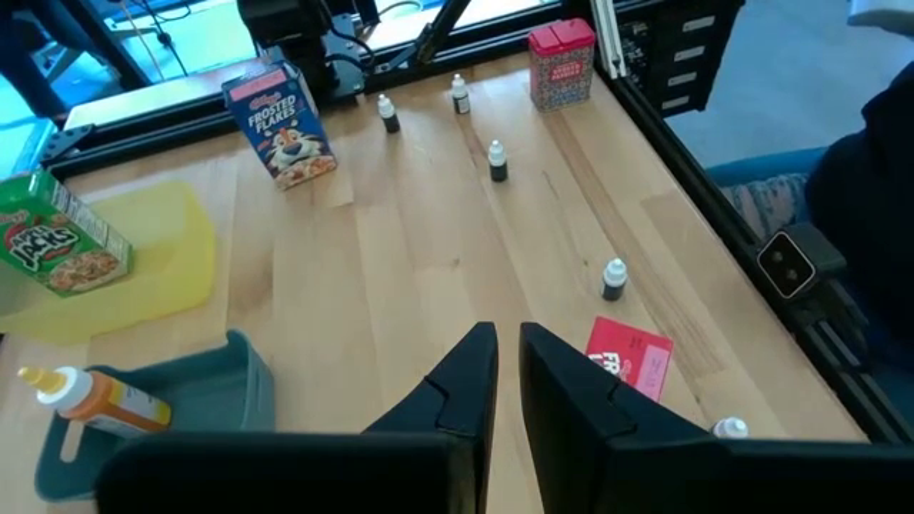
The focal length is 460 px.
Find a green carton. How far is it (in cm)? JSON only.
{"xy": [52, 246], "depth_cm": 44.2}
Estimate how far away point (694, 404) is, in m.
0.35
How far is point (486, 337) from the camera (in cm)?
9.6
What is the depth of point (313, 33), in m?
0.54
